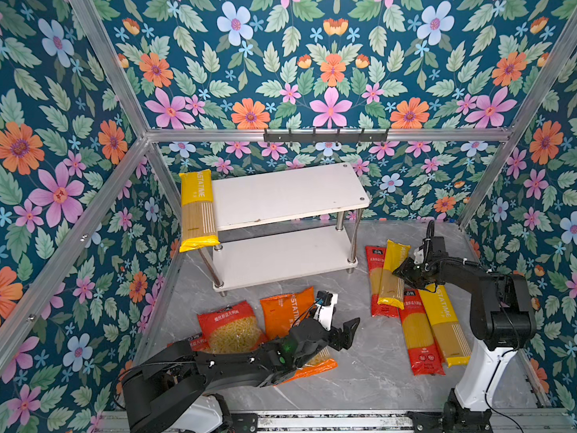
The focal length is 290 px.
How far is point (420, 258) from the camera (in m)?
1.122
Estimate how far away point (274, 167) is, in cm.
107.3
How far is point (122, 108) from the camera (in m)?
0.864
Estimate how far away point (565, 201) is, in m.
0.776
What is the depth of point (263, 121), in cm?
92.9
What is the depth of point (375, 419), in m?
0.775
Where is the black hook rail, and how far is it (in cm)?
(290, 137), 93.3 cm
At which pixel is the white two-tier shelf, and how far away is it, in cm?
(304, 221), 126.7 cm
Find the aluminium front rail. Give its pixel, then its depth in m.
(366, 428), 0.767 m
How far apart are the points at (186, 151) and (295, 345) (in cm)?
78.7
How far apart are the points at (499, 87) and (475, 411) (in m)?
0.876
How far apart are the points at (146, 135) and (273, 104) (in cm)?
42.6
